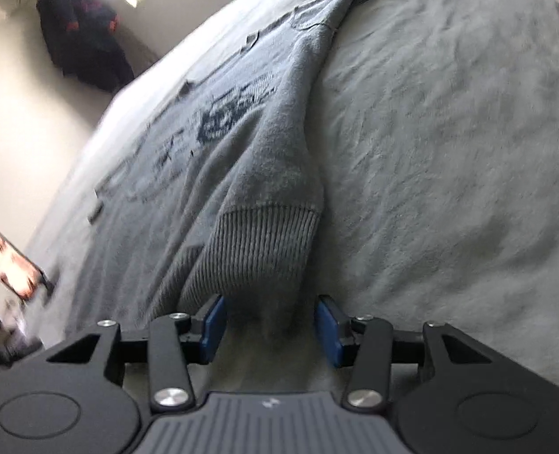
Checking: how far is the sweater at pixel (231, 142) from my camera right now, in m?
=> Roughly 0.297 m
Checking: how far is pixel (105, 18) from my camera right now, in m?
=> Roughly 1.907 m
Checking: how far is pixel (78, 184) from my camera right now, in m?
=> Roughly 0.950 m
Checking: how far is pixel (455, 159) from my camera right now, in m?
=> Roughly 0.146 m
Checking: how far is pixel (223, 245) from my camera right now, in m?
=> Roughly 0.177 m
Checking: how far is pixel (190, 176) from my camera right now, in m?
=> Roughly 0.322 m
